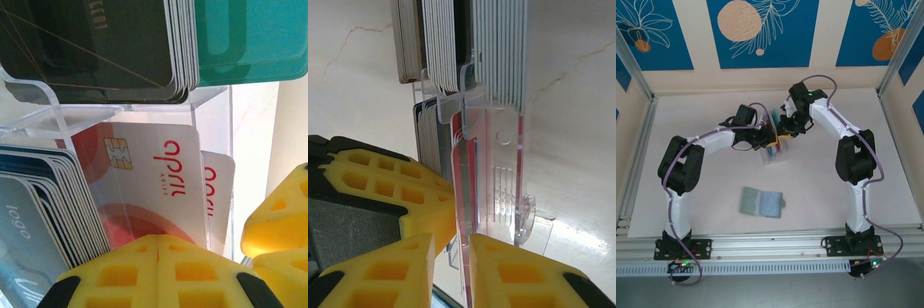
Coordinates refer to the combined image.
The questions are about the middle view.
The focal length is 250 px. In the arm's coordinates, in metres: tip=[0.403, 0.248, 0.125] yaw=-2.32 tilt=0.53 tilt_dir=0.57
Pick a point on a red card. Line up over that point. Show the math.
Red card: at (461, 193)
Where the gripper would land: (479, 212)
Gap right in the image: about -0.005 m
Gap up in the image: about 0.012 m
Image right, in the arm's axes = (cos(yaw), sin(yaw)) = (cos(-2.32), sin(-2.32)) = (-0.681, -0.732)
Image up, in the arm's axes = (-sin(yaw), cos(yaw)) = (0.732, -0.681)
Move = gap right * image right + gap up * image up = -0.005 * (-0.681, -0.732) + 0.012 * (0.732, -0.681) = (0.012, -0.005) m
Goal = tip + move = (0.403, 0.248) + (0.012, -0.005) = (0.415, 0.243) m
Distance to move = sqrt(0.012^2 + (-0.005)^2) = 0.013 m
Lined up before moving (within 0.02 m)? 0.013 < 0.02, so yes
